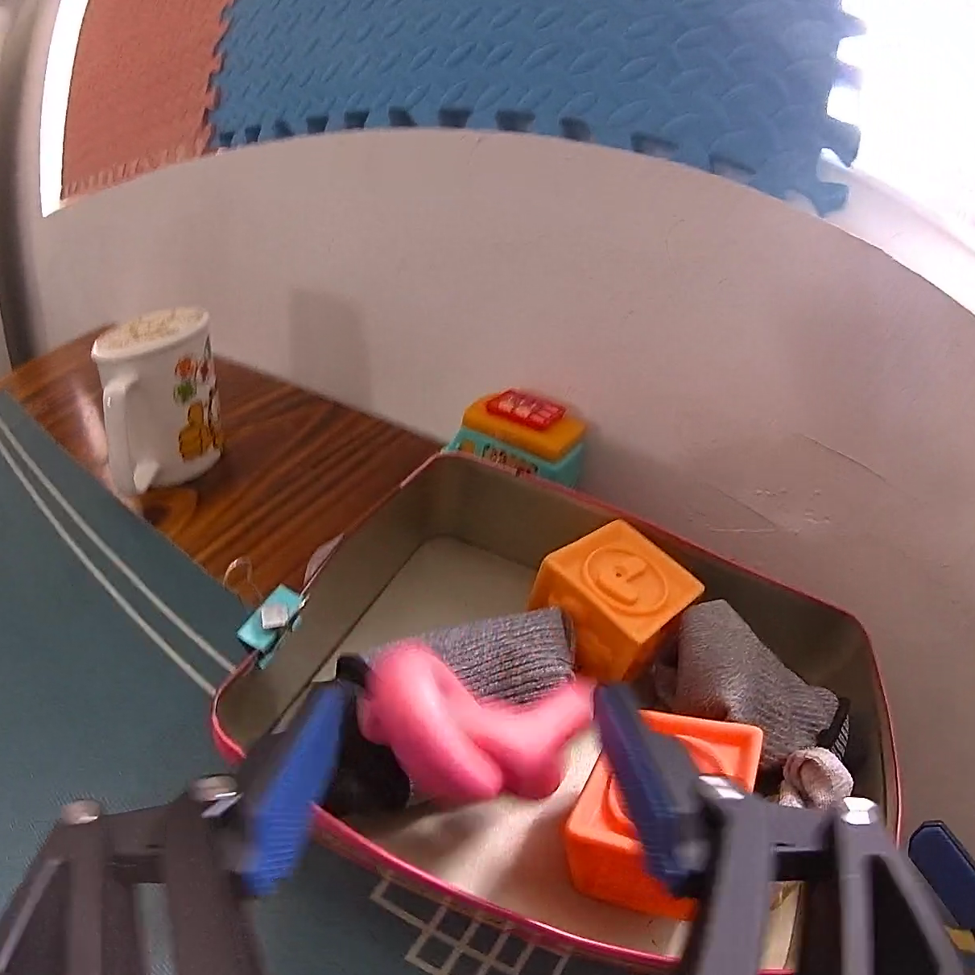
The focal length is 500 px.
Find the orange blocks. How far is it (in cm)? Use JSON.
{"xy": [614, 598], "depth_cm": 18.8}
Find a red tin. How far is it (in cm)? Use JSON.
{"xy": [865, 663], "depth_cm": 17.5}
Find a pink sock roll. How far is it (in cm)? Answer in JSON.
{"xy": [461, 735], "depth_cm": 11.3}
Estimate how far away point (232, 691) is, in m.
0.134
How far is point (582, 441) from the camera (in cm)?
28.3
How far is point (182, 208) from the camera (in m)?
0.354
